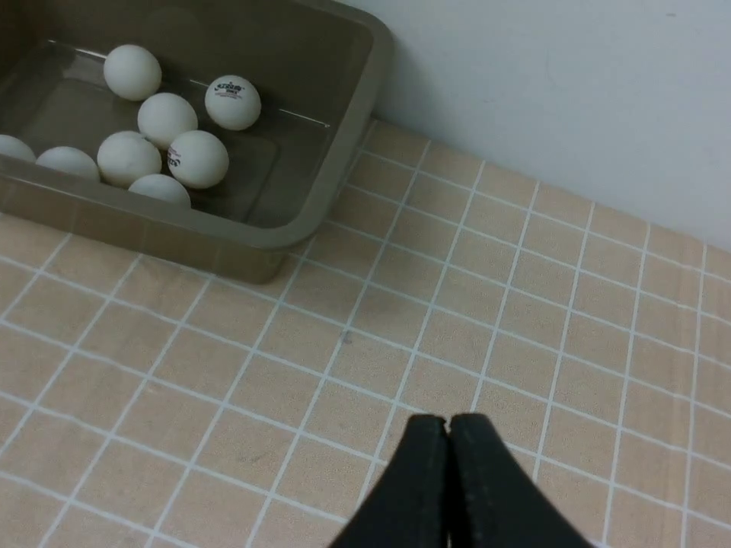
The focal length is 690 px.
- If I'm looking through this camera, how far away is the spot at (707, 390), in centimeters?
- About 46 centimeters.
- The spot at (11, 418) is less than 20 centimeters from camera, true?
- No
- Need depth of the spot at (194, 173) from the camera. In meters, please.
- Somewhere near 0.47 meters.
